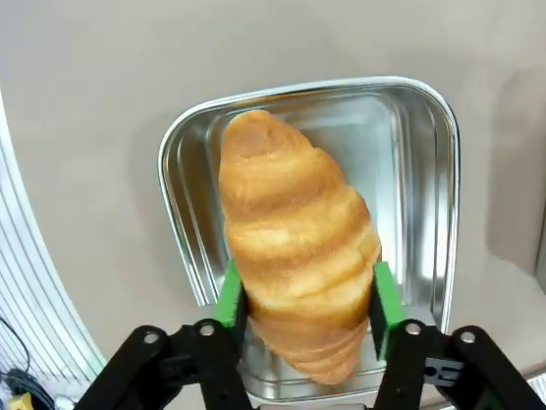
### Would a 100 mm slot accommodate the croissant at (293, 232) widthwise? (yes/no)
Yes.

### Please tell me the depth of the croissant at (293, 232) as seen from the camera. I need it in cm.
11.2 cm.

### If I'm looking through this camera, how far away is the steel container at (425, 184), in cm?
18.1 cm.

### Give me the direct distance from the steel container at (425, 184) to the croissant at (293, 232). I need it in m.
0.097 m.

